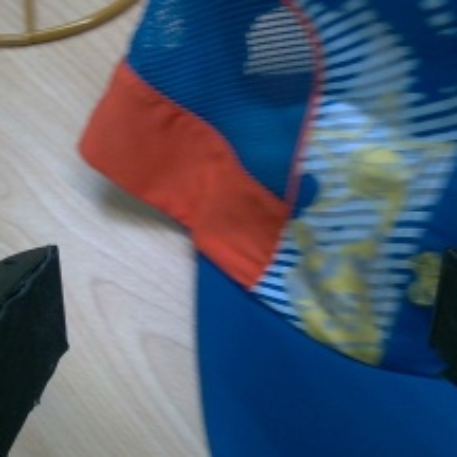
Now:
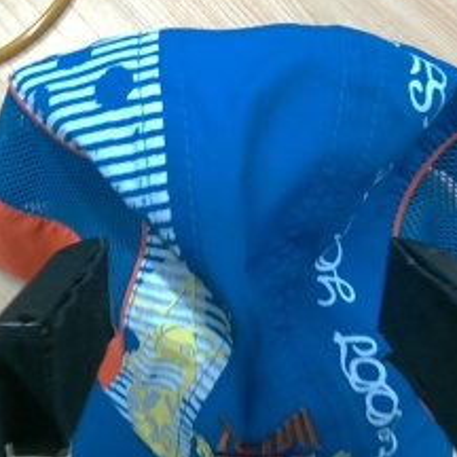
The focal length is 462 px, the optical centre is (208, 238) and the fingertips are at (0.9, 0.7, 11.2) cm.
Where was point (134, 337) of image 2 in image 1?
[313, 182]
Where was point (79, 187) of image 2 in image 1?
[232, 60]
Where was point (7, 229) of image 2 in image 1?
[138, 119]
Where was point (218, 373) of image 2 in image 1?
[450, 164]
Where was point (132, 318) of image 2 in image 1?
[314, 157]
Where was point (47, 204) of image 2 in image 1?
[186, 88]
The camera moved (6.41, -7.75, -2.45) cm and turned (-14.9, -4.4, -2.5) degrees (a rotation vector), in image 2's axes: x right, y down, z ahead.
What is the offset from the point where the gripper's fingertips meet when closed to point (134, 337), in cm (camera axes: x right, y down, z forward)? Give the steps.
Same point in image 1: (313, 182)
Lens distortion: small
Without the rotation = (313, 182) rotated by (14.9, 4.4, 2.5) degrees = (365, 56)
Shift in y = 56 - 337 = -281 px
Pixels from centre = 56 - 238 = -182 px
Depth = (focal length * move down - pixels from centre * move ahead) / shift = (462 * (-7.75) - (-182) * (-2.45)) / (-281) = (-3580.5 - 445.9) / (-281) = -4026.4 / (-281) = 14.3 cm
Right of the camera = (x - centre x) * depth / focal length = (134 - 208) * 14.3 / 462 = -2.3 cm
Down from the camera = (y - centre y) * depth / focal length = (337 - 238) * 14.3 / 462 = 3.1 cm
Offset = (right, down, depth) - fingertips = (-2.3, 3.1, 14.3) - (0.9, 0.7, 11.2) = (-3.2, 2.4, 3.1) cm
Is that point where the fingertips would close? no
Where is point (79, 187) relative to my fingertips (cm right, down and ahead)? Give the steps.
Same point in image 1: (232, 60)
Lens distortion: small
Without the rotation = (232, 60) rotated by (14.9, 4.4, 2.5) degrees = (286, -97)
Shift in y = -97 - 187 = -284 px
Pixels from centre = -97 - 238 = -335 px
Depth = (focal length * move down - pixels from centre * move ahead) / shift = (462 * (-7.75) - (-335) * (-2.45)) / (-284) = (-3580.5 - 820.75) / (-284) = -4401.25 / (-284) = 15.5 cm
Right of the camera = (x - centre x) * depth / focal length = (79 - 208) * 15.5 / 462 = -4.3 cm
Down from the camera = (y - centre y) * depth / focal length = (187 - 238) * 15.5 / 462 = -1.7 cm
Offset = (right, down, depth) - fingertips = (-4.3, -1.7, 15.5) - (0.9, 0.7, 11.2) = (-5.2, -2.4, 4.3) cm
Is that point where the fingertips would close? no
